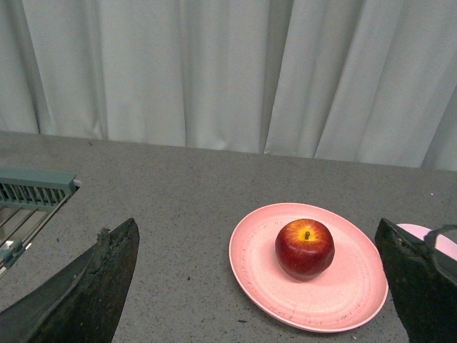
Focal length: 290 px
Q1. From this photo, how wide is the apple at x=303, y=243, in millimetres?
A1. Best guess: 82 mm.

